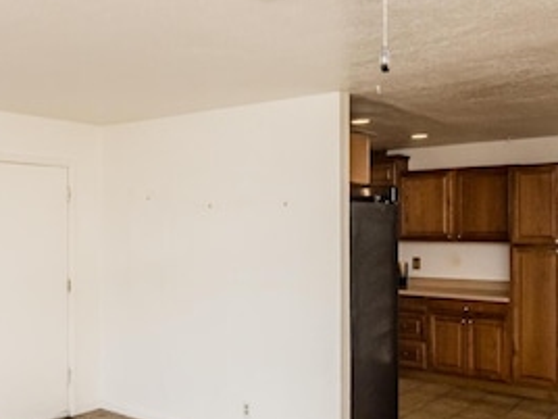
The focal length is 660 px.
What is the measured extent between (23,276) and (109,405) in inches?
55.1

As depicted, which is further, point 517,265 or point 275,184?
point 517,265

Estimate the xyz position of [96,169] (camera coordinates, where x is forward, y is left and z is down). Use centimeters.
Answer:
(559, 158, -34)

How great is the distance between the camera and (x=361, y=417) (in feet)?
14.6

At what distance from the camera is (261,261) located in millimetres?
4665

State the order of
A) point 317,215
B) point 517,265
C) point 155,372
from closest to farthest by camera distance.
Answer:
1. point 317,215
2. point 155,372
3. point 517,265

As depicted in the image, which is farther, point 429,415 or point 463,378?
point 463,378

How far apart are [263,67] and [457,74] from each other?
1126 millimetres

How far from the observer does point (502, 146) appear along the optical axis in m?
7.08

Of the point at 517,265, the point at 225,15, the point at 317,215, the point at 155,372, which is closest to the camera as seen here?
the point at 225,15

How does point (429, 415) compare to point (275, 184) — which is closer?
point (275, 184)

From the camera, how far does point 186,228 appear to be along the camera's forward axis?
5.06 metres

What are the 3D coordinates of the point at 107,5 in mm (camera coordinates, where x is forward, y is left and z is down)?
(2619, 682, -794)

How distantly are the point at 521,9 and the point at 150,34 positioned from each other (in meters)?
1.56

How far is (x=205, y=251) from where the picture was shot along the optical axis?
4.95 m

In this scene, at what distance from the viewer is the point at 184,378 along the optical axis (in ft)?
16.5

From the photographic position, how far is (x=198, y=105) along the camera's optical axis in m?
4.72

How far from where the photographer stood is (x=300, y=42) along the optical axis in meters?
3.26

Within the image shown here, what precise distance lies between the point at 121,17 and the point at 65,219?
286 centimetres

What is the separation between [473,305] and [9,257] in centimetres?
436

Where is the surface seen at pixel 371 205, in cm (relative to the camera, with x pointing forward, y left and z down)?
(469, -62, -1)

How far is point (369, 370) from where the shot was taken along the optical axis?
4.60 m

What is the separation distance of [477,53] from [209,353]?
8.96ft
